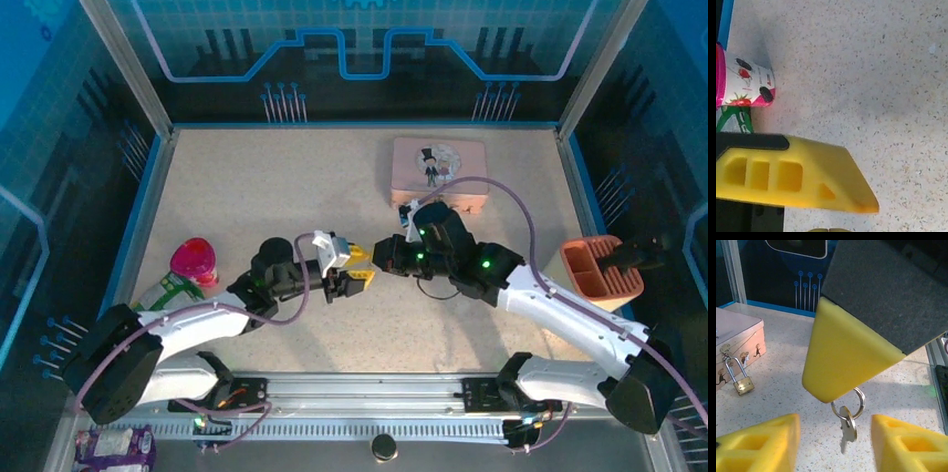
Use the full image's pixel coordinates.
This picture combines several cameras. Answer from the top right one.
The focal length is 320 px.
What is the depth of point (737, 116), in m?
0.52
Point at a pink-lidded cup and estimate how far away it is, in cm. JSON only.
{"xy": [727, 84], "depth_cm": 43.0}
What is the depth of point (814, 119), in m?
0.42
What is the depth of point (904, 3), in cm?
33.3
